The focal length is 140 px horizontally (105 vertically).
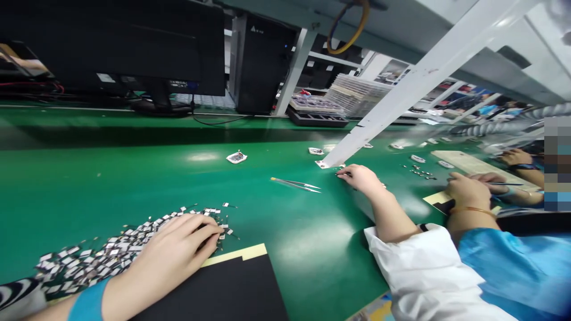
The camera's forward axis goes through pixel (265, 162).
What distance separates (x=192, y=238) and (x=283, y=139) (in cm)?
69.5

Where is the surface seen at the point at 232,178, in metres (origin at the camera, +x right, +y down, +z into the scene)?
(-0.078, 0.049, 0.324)

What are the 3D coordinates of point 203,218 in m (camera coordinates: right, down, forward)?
(-0.091, 0.107, 0.203)

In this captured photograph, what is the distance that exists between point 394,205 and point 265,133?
2.073ft

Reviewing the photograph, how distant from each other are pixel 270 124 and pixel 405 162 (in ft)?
1.983

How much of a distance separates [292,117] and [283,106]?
82mm

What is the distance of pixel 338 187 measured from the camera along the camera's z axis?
354 mm

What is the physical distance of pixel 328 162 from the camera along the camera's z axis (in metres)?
0.410

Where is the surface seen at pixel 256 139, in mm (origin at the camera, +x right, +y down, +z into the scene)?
(-52, -184, 808)

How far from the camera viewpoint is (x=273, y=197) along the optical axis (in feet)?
0.957

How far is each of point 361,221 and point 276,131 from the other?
0.599m

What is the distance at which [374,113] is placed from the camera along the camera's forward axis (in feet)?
0.935

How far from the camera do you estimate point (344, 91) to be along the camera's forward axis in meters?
0.821

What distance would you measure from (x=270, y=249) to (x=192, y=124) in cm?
56.5

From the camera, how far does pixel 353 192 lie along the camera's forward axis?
353 millimetres

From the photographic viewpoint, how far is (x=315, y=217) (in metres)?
0.281

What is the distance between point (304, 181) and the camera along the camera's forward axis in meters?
0.349

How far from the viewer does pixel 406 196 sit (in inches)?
15.46
